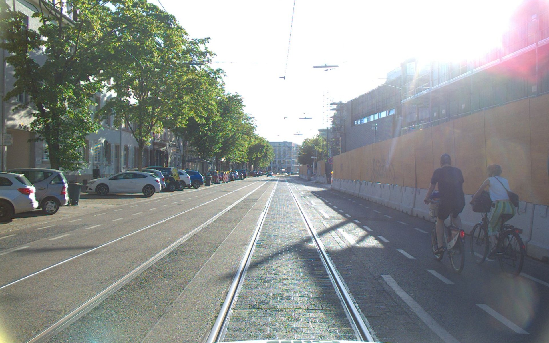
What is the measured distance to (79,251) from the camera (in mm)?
8716

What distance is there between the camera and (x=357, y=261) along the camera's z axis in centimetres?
802

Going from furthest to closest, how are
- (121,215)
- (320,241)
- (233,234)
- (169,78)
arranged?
(169,78) > (121,215) > (233,234) > (320,241)

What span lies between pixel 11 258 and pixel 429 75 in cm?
2443

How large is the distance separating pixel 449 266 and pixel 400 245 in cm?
220

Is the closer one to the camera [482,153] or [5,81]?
[482,153]

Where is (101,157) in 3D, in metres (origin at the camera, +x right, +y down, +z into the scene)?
(-13.87, -0.87, 36.00)

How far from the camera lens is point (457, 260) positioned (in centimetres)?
814

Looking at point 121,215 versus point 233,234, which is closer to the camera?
point 233,234

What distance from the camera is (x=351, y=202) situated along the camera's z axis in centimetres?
2341

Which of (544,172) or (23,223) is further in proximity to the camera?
(23,223)

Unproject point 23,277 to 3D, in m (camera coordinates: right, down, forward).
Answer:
(-3.69, 1.50, 6.67)

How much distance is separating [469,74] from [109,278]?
2083cm

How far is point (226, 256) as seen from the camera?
825cm

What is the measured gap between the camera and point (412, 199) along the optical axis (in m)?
17.6

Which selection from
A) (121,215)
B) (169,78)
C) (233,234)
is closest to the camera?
(233,234)

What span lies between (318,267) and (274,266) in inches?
28.6

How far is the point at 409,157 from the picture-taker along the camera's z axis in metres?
18.4

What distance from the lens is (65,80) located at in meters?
20.3

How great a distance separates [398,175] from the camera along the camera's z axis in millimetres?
20252

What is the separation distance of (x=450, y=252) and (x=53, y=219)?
1311 cm

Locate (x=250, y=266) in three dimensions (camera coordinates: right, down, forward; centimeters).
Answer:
(-47, 152, 752)

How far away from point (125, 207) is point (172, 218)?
5.88 metres
